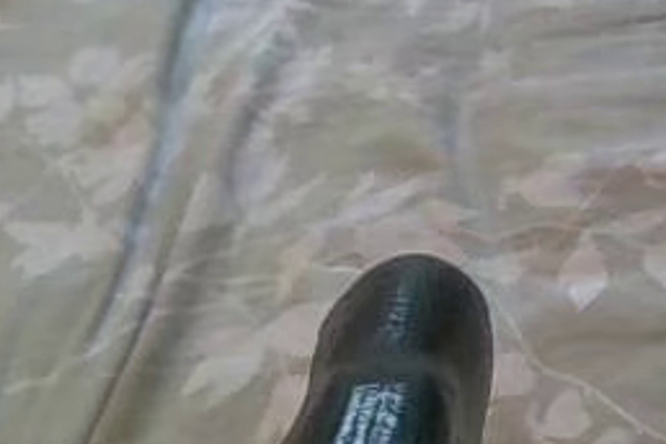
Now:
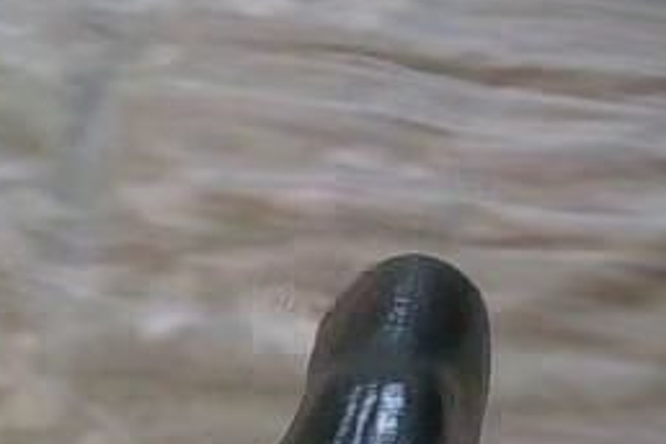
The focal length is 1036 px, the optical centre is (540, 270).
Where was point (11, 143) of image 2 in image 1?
[404, 165]
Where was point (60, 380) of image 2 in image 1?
[521, 353]
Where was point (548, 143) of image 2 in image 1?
out of view
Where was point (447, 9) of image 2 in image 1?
out of view
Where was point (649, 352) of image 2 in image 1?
out of view
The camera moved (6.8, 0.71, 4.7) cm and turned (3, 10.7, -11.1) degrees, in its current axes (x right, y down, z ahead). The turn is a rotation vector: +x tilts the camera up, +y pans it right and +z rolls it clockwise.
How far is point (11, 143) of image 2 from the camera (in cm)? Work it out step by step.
In image 1: (404, 165)
Lens distortion: small
Without the rotation = (404, 165) rotated by (-3, -10.7, 11.1) degrees = (221, 172)
Disparity in x = 221 − 11 = 210 px
Pixels from centre = 221 − 540 = -319 px
Depth = (focal length × move right − pixels from centre × move ahead) / disparity = (1036 × 6.8 − (-319) × 4.7) / 210 = (7044.8 − (-1499.3)) / 210 = 8544.1 / 210 = 40.7 cm
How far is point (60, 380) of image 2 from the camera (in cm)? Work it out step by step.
In image 1: (521, 353)
Lens distortion: small
Without the rotation = (521, 353) rotated by (-3, -10.7, 11.1) degrees = (303, 386)
Disparity in x = 303 − 60 = 243 px
Pixels from centre = 303 − 540 = -237 px
Depth = (focal length × move right − pixels from centre × move ahead) / disparity = (1036 × 6.8 − (-237) × 4.7) / 243 = (7044.8 − (-1113.9)) / 243 = 8158.7 / 243 = 33.6 cm
